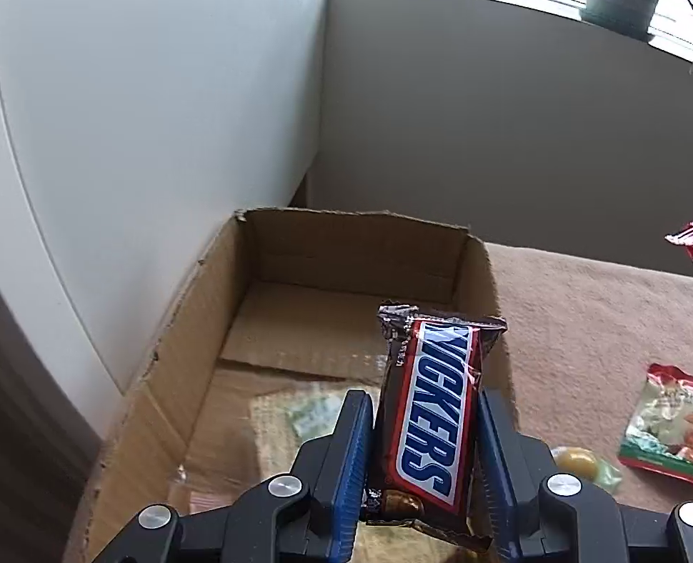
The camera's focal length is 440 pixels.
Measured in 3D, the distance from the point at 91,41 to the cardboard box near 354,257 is 21.9 centimetres.
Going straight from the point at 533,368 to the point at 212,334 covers 20.6 centimetres.
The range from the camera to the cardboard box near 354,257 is 30.3 centimetres.
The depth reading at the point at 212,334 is 25.8 centimetres.
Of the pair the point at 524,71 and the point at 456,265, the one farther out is the point at 524,71.
